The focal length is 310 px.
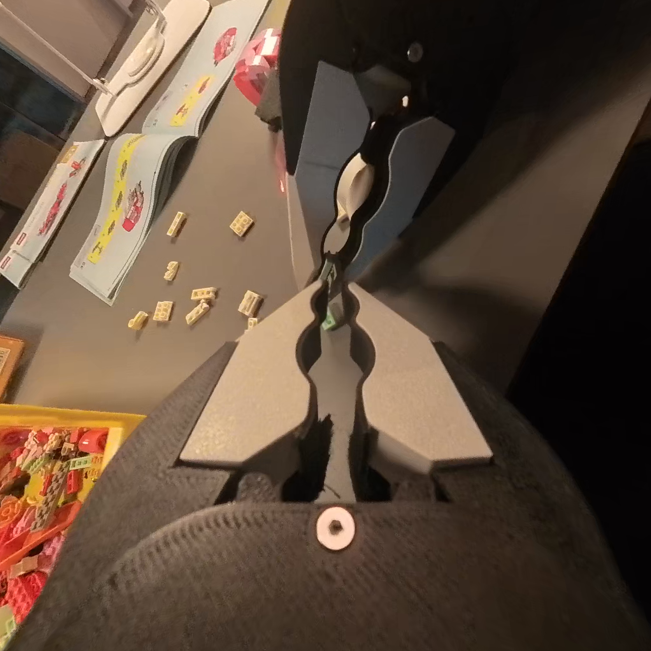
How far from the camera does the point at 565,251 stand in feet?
0.43

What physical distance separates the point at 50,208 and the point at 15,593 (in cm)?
47.0

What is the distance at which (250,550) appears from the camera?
1.95 inches

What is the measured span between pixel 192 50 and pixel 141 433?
1.667 feet

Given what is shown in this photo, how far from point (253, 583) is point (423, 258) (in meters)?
0.15

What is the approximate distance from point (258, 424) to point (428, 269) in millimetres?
125

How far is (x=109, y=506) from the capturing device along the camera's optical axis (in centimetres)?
6.0

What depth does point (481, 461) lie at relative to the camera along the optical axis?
64mm

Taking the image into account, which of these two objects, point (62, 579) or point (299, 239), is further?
point (299, 239)

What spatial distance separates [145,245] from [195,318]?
132 millimetres

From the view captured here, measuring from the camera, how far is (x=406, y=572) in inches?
1.83

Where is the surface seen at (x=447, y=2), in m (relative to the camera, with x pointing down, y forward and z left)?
(-0.113, 0.104, -0.043)

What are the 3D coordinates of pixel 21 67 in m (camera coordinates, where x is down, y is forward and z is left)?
(-2.338, 2.883, 2.721)

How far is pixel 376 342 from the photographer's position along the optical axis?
0.314ft

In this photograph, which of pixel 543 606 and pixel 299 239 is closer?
pixel 543 606

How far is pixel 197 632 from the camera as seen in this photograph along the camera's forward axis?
1.67 inches

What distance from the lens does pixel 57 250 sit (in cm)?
42.9

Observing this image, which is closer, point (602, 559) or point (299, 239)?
point (602, 559)

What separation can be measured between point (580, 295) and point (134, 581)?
0.537 feet

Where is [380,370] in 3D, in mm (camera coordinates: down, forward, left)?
(12, 86, -16)

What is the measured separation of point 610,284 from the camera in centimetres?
12.2
